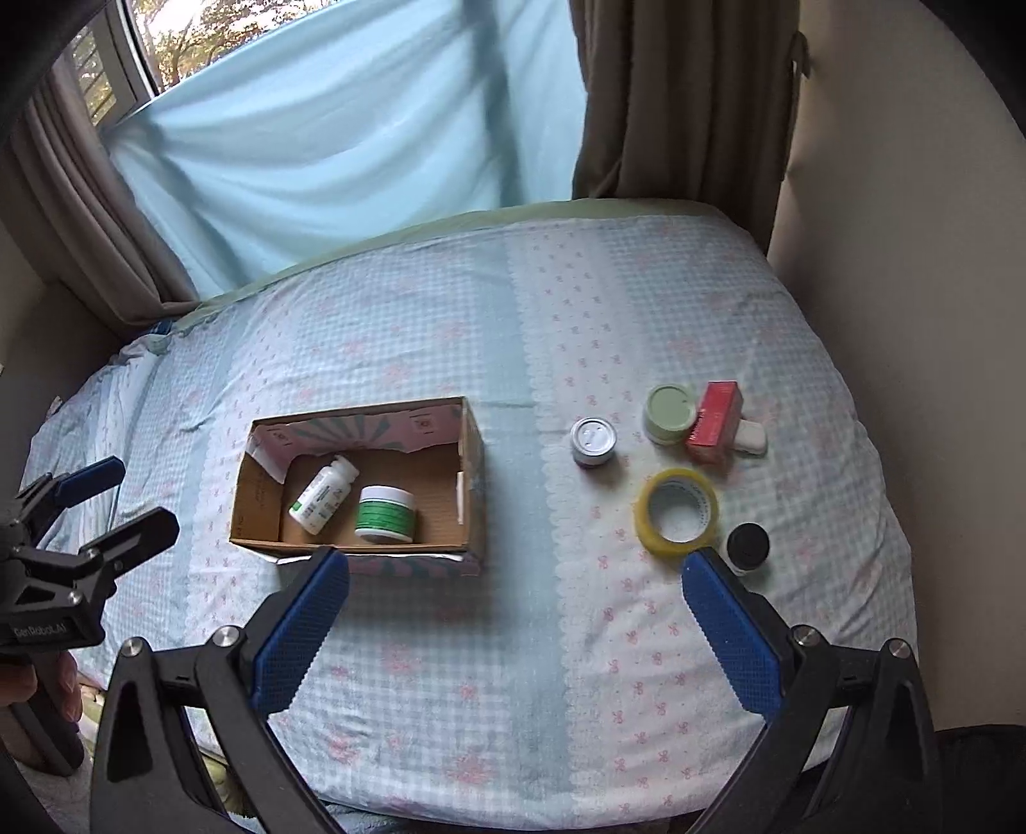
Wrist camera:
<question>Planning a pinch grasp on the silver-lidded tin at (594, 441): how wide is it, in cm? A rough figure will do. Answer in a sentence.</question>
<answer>A grasp on the silver-lidded tin at (594, 441) requires a jaw opening of about 5 cm.</answer>
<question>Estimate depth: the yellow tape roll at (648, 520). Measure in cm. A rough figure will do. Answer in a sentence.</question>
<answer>Seen from the camera, the yellow tape roll at (648, 520) lies at a depth of 40 cm.</answer>
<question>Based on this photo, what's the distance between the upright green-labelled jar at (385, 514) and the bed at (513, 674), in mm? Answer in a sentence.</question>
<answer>From the upright green-labelled jar at (385, 514) to the bed at (513, 674) it is 228 mm.</answer>
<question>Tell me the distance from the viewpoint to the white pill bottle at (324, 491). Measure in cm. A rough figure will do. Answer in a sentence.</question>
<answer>The distance between the lens and the white pill bottle at (324, 491) is 46 cm.</answer>
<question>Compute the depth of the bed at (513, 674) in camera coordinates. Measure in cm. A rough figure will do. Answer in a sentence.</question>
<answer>The camera is separated from the bed at (513, 674) by 38 cm.</answer>
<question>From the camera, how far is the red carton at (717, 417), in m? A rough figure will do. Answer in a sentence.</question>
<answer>The estimated depth of the red carton at (717, 417) from the camera is 0.43 m.</answer>
